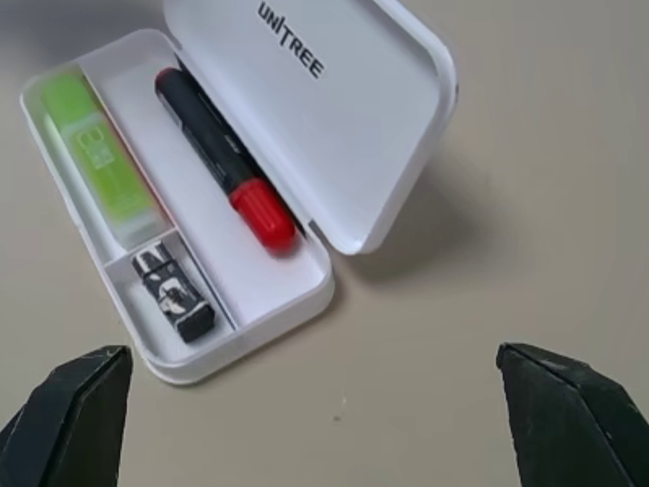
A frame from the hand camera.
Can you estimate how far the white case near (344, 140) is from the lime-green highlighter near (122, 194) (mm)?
107mm
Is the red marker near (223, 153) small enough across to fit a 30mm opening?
yes
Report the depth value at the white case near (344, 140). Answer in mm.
254mm
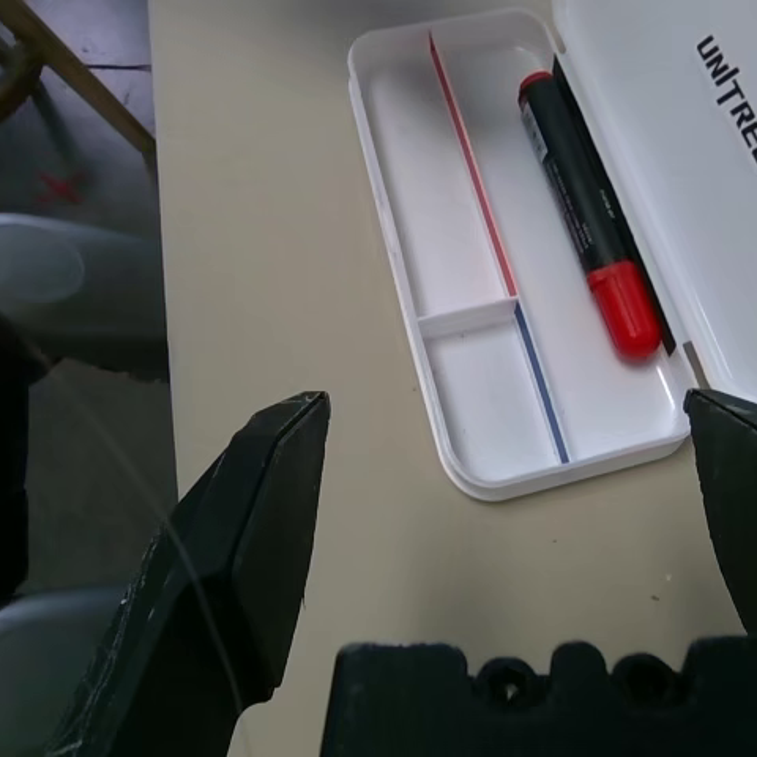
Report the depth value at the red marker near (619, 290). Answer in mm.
216mm
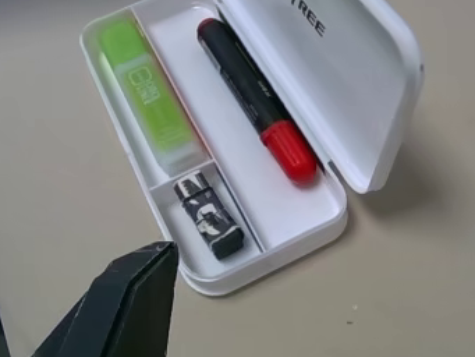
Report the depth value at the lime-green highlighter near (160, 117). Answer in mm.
298mm
